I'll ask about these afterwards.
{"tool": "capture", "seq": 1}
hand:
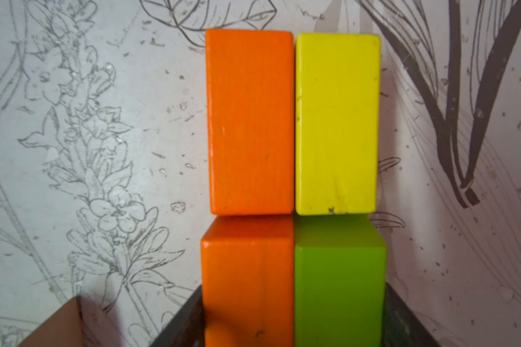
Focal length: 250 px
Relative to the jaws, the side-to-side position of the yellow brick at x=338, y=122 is 1.5 cm to the right.
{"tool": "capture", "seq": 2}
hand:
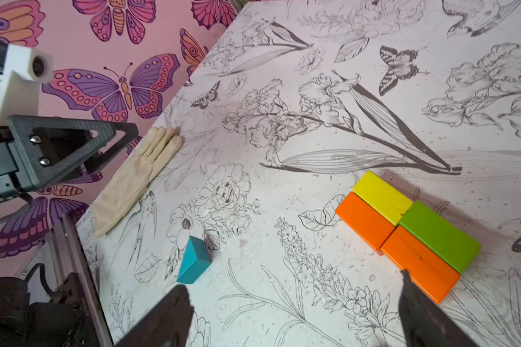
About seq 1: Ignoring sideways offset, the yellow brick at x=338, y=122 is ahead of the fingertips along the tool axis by 2.1 cm.
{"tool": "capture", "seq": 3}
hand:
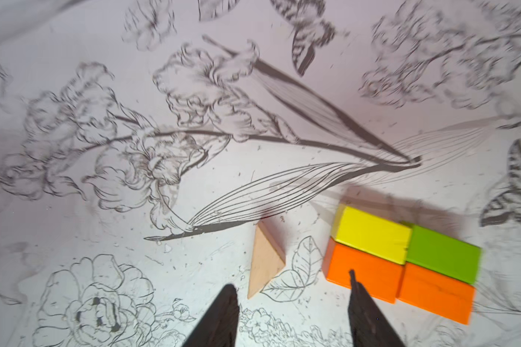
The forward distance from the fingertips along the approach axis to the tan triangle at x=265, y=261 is 9.7 cm.
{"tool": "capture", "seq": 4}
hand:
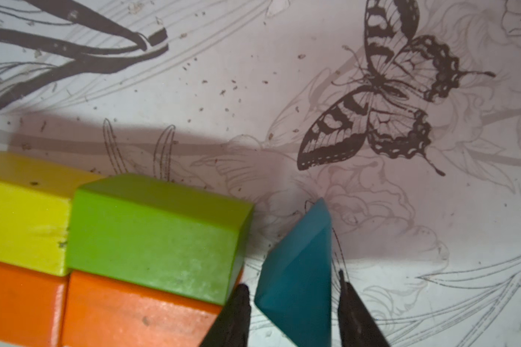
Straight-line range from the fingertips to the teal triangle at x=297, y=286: 1.0 cm.
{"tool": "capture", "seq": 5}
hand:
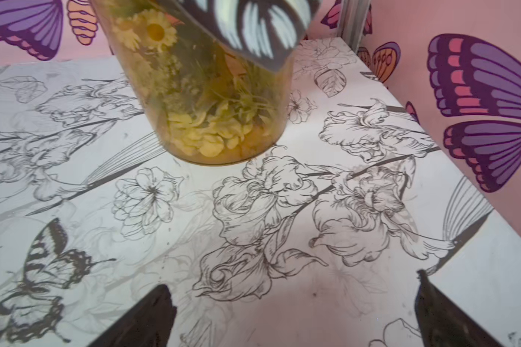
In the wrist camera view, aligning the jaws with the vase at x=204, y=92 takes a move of 6.9 cm to the left and 4.3 cm up.
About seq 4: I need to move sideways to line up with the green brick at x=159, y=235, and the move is 4.9 cm to the left.
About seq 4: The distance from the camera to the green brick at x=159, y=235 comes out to 9.0 cm.
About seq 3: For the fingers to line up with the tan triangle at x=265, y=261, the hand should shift 2.6 cm to the left.
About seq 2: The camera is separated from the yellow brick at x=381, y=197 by 26.7 cm.
